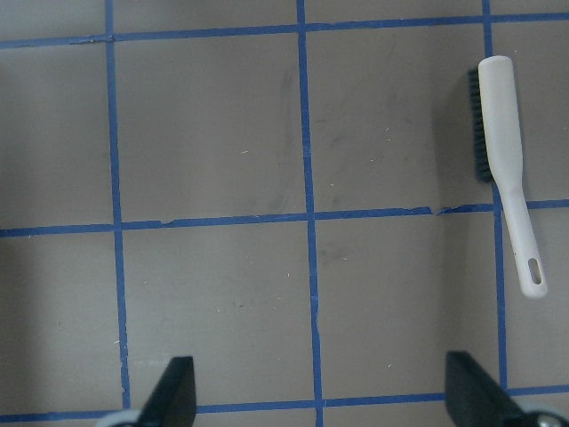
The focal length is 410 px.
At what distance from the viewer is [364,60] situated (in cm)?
51.9

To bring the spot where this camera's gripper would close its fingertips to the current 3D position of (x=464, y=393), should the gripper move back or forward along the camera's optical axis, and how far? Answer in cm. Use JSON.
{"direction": "back", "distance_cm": 3.1}

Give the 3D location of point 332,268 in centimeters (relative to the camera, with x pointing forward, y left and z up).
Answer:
(52.3, -6.0, -6.8)

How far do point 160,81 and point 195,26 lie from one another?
8.2cm

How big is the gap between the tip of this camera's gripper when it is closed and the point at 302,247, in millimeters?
363

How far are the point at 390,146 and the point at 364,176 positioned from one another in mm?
51

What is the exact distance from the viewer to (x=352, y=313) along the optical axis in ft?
1.721

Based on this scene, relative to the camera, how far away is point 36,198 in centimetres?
52.1

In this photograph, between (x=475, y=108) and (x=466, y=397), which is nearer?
(x=466, y=397)

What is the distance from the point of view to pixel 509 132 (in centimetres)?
47.1

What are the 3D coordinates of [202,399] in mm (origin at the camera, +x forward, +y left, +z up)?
(525, 106, -236)

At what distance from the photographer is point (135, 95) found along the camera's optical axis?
1.704ft

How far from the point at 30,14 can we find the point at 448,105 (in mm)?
539

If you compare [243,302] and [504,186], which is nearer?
[504,186]

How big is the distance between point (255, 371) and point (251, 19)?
0.445 metres

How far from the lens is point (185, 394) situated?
13.3 cm

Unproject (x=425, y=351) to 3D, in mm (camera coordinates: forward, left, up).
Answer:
(525, -178, -174)

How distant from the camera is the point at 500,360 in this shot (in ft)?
1.724

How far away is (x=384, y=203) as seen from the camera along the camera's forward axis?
522 millimetres

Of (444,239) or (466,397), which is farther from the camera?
(444,239)

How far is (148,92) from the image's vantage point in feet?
1.704

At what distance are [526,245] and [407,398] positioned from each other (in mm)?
240

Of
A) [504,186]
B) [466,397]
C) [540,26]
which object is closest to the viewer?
[466,397]

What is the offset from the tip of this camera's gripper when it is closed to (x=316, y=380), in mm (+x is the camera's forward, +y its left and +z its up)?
(365, -28, -153)

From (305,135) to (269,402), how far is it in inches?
13.45

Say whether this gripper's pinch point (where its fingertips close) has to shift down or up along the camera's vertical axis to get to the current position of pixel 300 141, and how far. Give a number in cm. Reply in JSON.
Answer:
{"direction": "up", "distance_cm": 15.0}

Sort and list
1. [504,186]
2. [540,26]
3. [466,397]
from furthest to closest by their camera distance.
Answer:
[540,26]
[504,186]
[466,397]
